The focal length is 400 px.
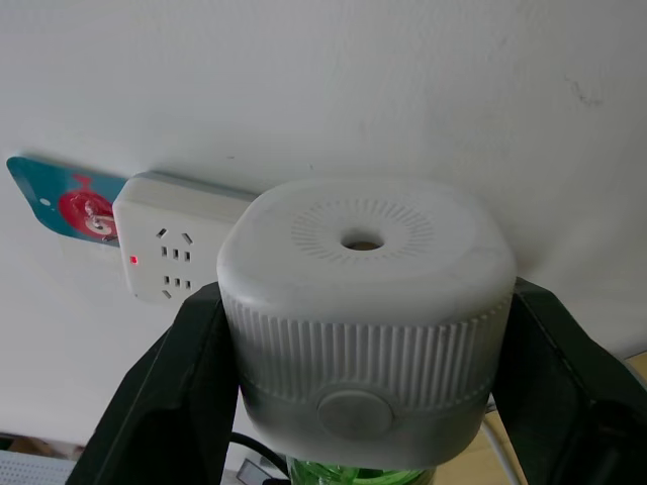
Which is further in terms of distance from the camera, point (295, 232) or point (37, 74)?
point (37, 74)

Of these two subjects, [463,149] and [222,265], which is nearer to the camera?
[222,265]

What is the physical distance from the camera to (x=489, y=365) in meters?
0.072

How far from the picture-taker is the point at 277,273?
6.9 cm

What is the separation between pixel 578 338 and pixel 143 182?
201 millimetres

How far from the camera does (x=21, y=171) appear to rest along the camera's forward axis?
21.9 cm

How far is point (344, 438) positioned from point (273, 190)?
60 millimetres

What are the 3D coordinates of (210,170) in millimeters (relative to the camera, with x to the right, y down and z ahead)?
(-57, -38, 204)

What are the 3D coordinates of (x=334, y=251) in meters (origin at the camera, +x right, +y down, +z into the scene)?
(0.002, 0.001, 0.076)

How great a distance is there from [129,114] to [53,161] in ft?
0.200

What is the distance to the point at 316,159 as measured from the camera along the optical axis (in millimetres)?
197

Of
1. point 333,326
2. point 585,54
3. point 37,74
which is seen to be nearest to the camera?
point 333,326

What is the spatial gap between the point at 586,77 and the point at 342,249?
14.3 cm

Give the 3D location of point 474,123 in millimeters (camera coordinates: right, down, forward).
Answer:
(69, -54, 176)

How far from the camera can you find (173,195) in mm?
200

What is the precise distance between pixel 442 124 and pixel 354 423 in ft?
0.479

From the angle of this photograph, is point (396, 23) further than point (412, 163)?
No

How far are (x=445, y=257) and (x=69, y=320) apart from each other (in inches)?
14.75

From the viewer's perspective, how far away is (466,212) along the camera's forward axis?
8.6 cm

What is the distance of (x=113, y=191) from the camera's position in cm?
22.1

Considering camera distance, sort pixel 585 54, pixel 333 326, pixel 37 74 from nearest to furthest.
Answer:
pixel 333 326 < pixel 585 54 < pixel 37 74

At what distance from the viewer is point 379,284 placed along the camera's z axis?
6.4 centimetres

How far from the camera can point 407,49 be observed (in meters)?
0.155
